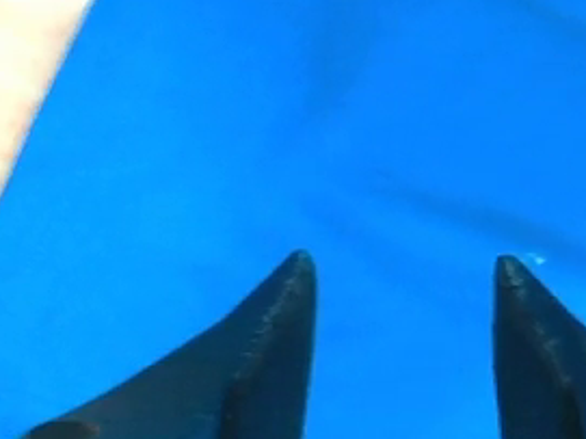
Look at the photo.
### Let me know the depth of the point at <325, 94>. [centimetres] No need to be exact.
About 20 centimetres.

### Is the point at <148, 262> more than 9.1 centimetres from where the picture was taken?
Yes.

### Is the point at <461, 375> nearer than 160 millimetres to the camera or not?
No.

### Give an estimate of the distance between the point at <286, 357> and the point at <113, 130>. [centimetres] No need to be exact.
About 10 centimetres.

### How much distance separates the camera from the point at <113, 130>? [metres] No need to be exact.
About 0.20 metres.

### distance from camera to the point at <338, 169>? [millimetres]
About 208 millimetres.

